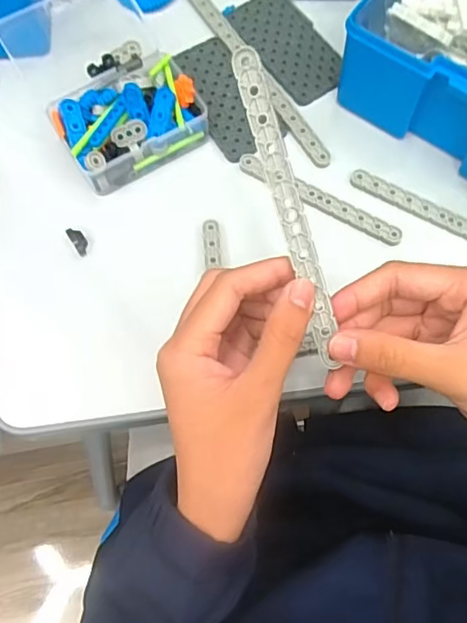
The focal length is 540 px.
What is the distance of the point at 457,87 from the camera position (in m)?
0.33

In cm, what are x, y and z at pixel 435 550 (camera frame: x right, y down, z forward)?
(12.8, 15.2, 32.2)

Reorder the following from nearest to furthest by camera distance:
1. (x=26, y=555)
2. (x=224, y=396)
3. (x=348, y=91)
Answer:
(x=224, y=396)
(x=348, y=91)
(x=26, y=555)

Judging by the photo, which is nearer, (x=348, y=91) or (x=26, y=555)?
(x=348, y=91)

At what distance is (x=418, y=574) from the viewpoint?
1.006 feet

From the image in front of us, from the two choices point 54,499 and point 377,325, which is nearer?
point 377,325

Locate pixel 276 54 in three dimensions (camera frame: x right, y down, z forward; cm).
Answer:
(3.4, -19.3, 42.4)

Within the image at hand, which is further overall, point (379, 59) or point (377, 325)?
point (379, 59)

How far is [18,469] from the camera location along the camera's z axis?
93.1cm

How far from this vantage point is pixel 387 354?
0.779ft

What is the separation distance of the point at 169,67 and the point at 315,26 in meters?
0.12

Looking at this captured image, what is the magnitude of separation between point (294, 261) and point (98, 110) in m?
0.20

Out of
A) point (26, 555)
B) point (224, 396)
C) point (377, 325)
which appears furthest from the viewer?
point (26, 555)

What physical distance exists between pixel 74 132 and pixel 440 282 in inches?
10.17

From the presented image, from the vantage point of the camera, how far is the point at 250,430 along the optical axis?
0.24m

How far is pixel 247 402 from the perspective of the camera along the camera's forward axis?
23.8 centimetres

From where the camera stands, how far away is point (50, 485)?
932mm

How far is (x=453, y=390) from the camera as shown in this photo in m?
0.23

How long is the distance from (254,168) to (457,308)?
195mm

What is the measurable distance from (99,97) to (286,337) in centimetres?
23.6

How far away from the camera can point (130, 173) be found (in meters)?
0.39

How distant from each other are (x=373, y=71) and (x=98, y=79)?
0.19 meters

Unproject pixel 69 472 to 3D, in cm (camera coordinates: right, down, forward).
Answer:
(-28.6, 28.4, 94.1)
